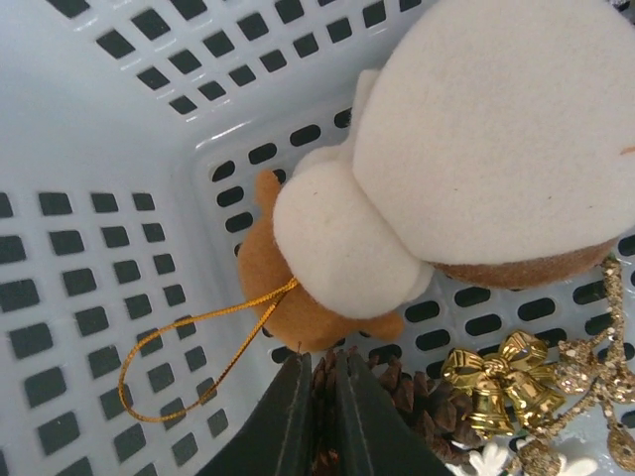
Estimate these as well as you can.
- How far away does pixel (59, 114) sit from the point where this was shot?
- 10.0 centimetres
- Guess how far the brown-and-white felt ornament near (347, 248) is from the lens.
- 10.3 centimetres
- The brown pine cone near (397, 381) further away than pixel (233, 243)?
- nope
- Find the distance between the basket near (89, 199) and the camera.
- 10.7 centimetres
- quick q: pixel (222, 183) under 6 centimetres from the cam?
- nope
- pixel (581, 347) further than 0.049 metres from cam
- yep
